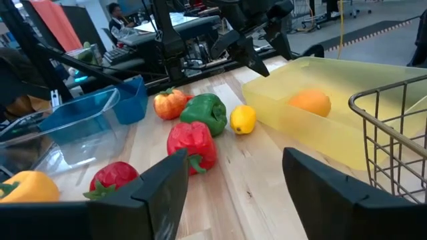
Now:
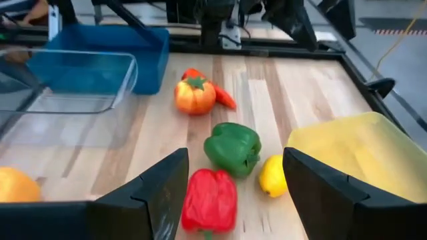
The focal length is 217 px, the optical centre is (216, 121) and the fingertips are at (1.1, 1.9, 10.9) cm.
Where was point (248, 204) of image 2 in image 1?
[228, 146]
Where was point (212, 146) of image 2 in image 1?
[185, 114]
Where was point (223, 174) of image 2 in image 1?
[195, 121]
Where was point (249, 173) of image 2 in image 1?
[222, 128]
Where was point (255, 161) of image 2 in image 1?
[224, 116]
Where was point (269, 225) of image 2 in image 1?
[249, 152]
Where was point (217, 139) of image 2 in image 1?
[188, 109]
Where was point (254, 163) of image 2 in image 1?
[224, 119]
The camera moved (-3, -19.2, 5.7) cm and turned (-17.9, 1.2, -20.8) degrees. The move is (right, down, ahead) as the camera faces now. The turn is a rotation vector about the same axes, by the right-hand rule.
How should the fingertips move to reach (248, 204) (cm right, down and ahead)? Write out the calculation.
In image 1: (228, 146)
Lens distortion: small
With the camera's turn undone = (228, 146) rotated by (17.9, -1.2, 20.8) degrees = (226, 81)
Disparity in y = 81 - 204 = -123 px
Pixels from centre = 81 - 121 = -40 px
Depth = (focal length × move down - pixels from centre × move ahead) / disparity = (217 × (-19.2) - (-40) × 5.7) / (-123) = (-4166.4 - (-228)) / (-123) = -3938.4 / (-123) = 32.0 cm
Right of the camera = (x - centre x) × depth / focal length = (248 - 216) × 32.0 / 217 = 4.7 cm
Down from the camera = (y - centre y) × depth / focal length = (204 - 121) × 32.0 / 217 = 12.2 cm
From the fingertips = (right, down, depth) - fingertips = (4.7, 12.2, 32.0) - (1.1, 1.9, 10.9) = (3.6, 10.3, 21.1) cm
Between the fingers? no
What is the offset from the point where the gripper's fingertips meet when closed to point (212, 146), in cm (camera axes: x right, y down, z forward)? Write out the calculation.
In image 1: (185, 114)
Lens distortion: small
With the camera's turn undone = (185, 114) rotated by (17.9, -1.2, 20.8) degrees = (196, 32)
Disparity in y = 32 - 146 = -114 px
Pixels from centre = 32 - 121 = -89 px
Depth = (focal length × move down - pixels from centre × move ahead) / disparity = (217 × (-19.2) - (-89) × 5.7) / (-114) = (-4166.4 - (-507.3)) / (-114) = -3659.1 / (-114) = 32.1 cm
Right of the camera = (x - centre x) × depth / focal length = (212 - 216) × 32.1 / 217 = -0.6 cm
Down from the camera = (y - centre y) × depth / focal length = (146 - 121) × 32.1 / 217 = 3.7 cm
From the fingertips = (right, down, depth) - fingertips = (-0.6, 3.7, 32.1) - (1.1, 1.9, 10.9) = (-1.7, 1.8, 21.2) cm
Between the fingers? no
